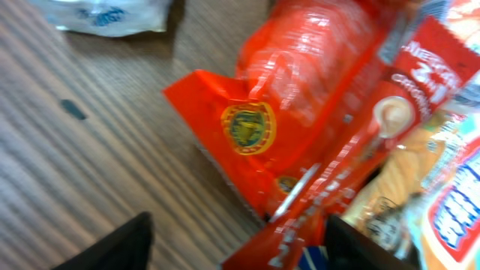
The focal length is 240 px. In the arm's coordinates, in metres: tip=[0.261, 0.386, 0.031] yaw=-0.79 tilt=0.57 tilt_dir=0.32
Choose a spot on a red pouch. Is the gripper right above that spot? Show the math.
Red pouch: at (436, 64)
Going straight down, the gripper lands at: (217, 203)
Offset right in the picture ≈ 0.077 m
Offset up in the picture ≈ 0.063 m
Picture right, in the arm's axes = (cos(yaw), sin(yaw)) = (cos(-0.79), sin(-0.79)) = (0.704, -0.710)
Picture up, in the arm's axes = (-sin(yaw), cos(yaw)) = (0.710, 0.704)
Move = offset right × picture right + offset up × picture up = 0.077 × (0.704, -0.710) + 0.063 × (0.710, 0.704) = (0.099, -0.010) m
New position = tip + move = (0.261, 0.386) + (0.099, -0.010) = (0.360, 0.376) m
Distance to move = √(0.099² + (-0.010)²) = 0.100 m
Lined up (within 0.02 m)? 0.100 ≥ 0.02, so no
